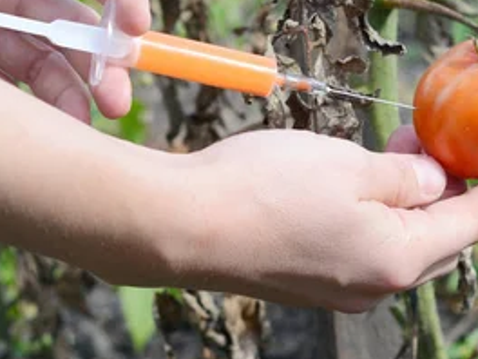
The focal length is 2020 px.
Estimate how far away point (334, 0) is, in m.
0.93
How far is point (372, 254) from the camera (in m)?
0.86
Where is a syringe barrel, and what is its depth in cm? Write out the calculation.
Location: (207, 64)
Edge pixels: (136, 49), (281, 80)
Size in pixels = √((281 − 136)² + (80 − 49)²) = 148 px
Physical size ≈ 6.5 cm
Depth = focal length × physical size ÷ size in pixels = 2020 × 6.5 ÷ 148 = 88.7 cm
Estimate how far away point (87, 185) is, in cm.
81.3
